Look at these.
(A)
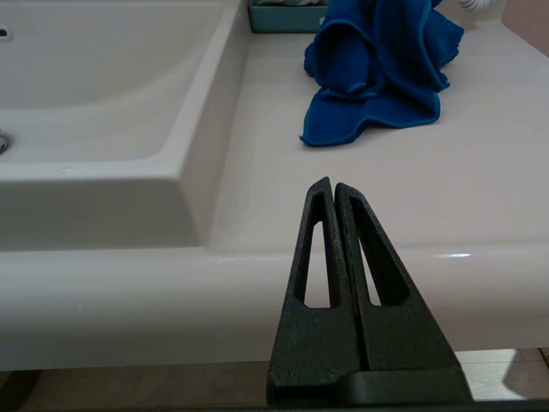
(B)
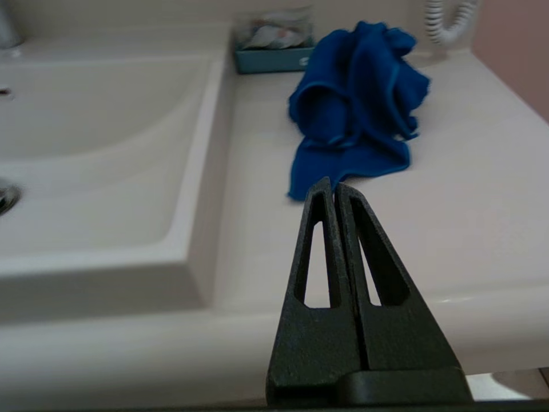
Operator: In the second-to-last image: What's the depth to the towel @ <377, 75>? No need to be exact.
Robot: 0.32 metres
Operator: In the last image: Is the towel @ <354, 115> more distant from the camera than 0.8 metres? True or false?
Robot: False
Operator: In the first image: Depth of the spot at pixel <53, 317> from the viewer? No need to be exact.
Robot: 0.22 metres
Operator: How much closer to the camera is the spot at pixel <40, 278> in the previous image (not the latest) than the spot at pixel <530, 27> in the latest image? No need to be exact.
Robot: 0.28 metres
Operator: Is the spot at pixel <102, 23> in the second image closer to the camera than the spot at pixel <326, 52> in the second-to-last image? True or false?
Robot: False
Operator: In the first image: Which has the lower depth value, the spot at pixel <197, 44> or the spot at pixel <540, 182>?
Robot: The spot at pixel <540, 182>
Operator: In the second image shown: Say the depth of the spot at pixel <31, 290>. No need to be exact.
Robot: 0.25 metres
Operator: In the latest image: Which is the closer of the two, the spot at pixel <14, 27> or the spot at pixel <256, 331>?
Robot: The spot at pixel <256, 331>
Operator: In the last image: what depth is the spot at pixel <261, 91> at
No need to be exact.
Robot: 0.49 metres
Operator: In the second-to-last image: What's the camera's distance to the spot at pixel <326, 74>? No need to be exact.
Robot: 0.33 metres
